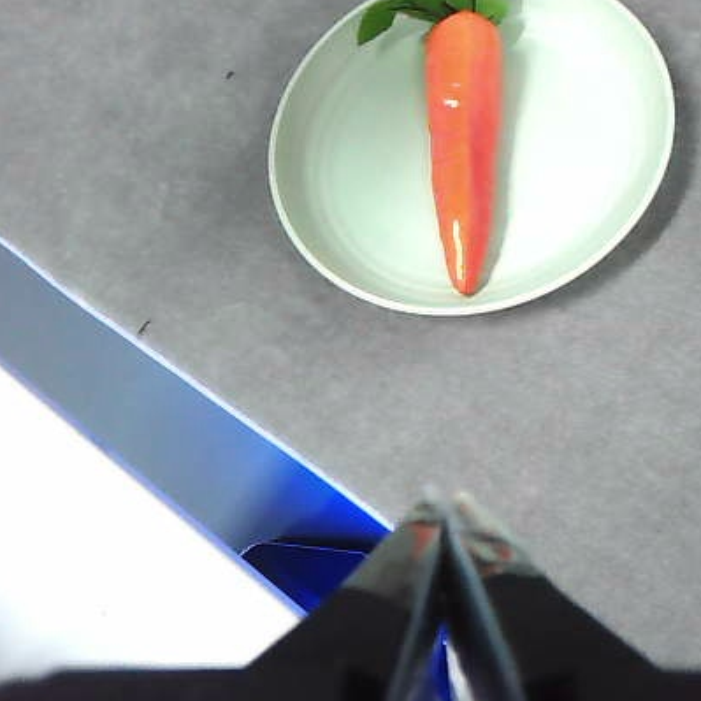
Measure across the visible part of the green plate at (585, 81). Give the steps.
Physical size ≈ 19.7 cm
Edges: (269, 177), (673, 110)
Size in the image = √((673 - 269)² + (177 - 110)²) = 410 px
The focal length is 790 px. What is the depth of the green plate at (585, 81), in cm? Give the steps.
Depth = focal length · physical size / size in the image = 790 · 19.7 / 410 = 38.0 cm
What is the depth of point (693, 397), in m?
0.34
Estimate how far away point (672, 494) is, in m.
0.33
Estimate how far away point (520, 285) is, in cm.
36.7
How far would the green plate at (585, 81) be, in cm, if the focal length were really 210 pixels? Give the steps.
Depth = focal length · physical size / size in the image = 210 · 19.7 / 410 = 10.1 cm
